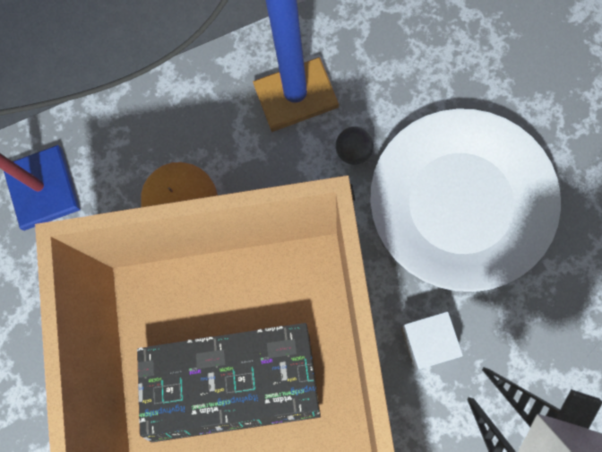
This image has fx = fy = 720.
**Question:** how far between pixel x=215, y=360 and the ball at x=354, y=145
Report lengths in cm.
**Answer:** Best guess: 25 cm.

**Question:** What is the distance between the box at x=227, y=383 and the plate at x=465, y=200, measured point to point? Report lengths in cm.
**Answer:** Looks like 30 cm.

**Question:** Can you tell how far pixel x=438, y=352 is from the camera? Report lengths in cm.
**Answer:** Around 68 cm.

